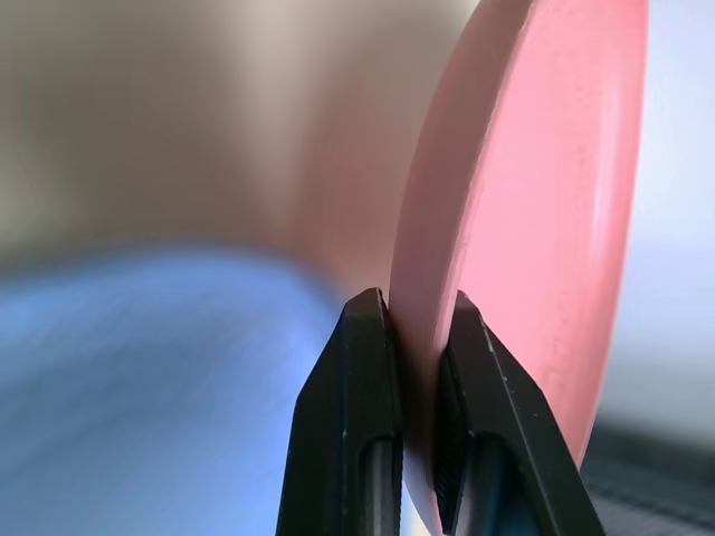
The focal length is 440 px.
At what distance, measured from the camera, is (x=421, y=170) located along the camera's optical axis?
7.3 centimetres

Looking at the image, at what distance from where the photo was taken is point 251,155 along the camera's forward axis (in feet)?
0.494

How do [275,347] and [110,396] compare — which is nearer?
[110,396]

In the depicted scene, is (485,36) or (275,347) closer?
(485,36)

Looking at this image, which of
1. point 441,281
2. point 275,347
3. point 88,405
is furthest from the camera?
point 275,347

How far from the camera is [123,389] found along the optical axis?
11.2 centimetres

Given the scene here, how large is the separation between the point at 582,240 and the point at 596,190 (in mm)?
25

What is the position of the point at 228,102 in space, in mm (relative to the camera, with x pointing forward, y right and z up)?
(143, -40, 54)

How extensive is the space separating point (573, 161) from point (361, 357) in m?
0.163

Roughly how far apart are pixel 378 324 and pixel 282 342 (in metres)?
0.088

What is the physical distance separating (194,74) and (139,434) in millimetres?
105

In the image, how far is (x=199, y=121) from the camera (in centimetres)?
13.4

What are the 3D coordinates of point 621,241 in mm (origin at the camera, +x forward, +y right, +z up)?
(231, 143, 14)

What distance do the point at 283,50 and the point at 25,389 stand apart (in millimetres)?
132

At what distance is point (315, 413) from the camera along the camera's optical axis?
6.2 centimetres

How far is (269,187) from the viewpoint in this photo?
15.6 centimetres

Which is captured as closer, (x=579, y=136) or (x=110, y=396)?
(x=110, y=396)

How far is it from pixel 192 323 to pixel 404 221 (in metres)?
0.079

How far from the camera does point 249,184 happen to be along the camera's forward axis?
0.150m

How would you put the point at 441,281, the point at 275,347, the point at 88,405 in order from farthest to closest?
1. the point at 275,347
2. the point at 88,405
3. the point at 441,281

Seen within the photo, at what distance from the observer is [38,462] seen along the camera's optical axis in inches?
3.90

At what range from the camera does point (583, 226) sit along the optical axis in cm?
21.1

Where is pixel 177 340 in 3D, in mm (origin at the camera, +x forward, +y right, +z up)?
(123, -49, -20)
